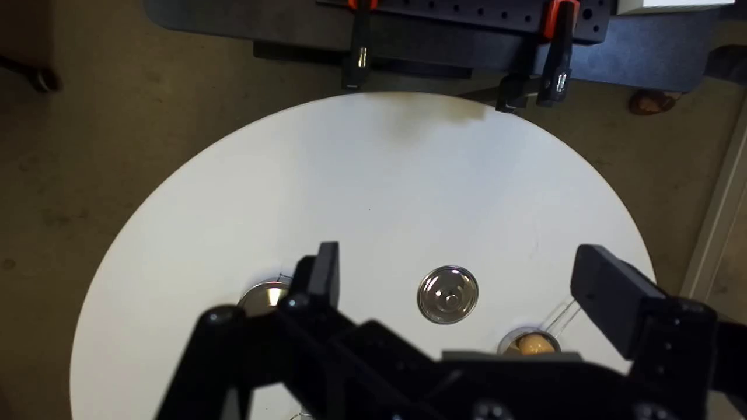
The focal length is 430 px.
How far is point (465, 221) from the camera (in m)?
0.622
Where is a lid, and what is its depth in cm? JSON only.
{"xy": [447, 290], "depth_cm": 63.6}
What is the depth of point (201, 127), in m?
1.396
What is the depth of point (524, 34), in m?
0.453
